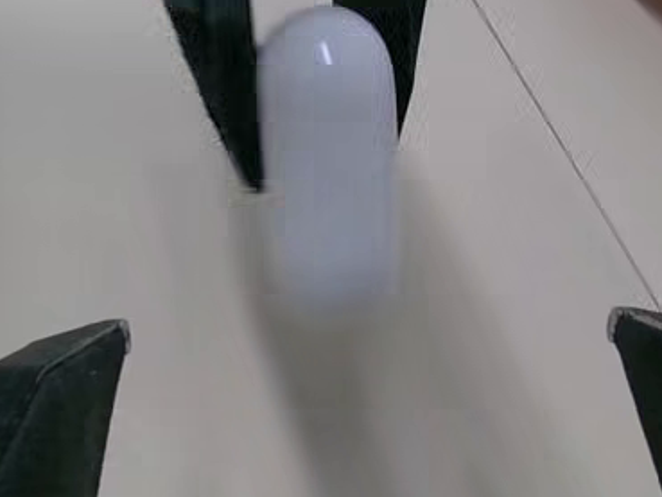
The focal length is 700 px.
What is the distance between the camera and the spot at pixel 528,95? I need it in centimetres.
36.3 cm
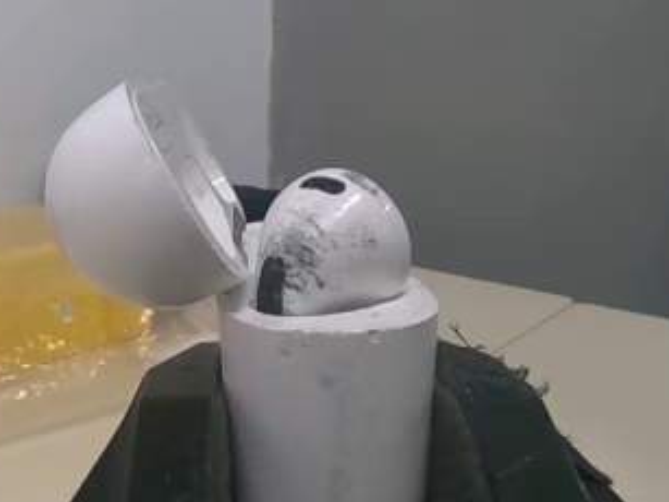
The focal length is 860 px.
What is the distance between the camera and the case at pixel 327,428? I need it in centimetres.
7.4 cm
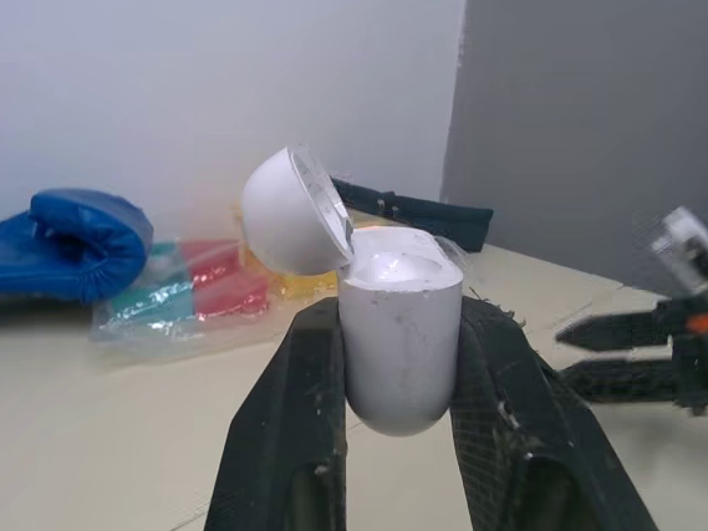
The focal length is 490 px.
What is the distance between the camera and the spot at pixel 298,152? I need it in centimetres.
7.8 cm
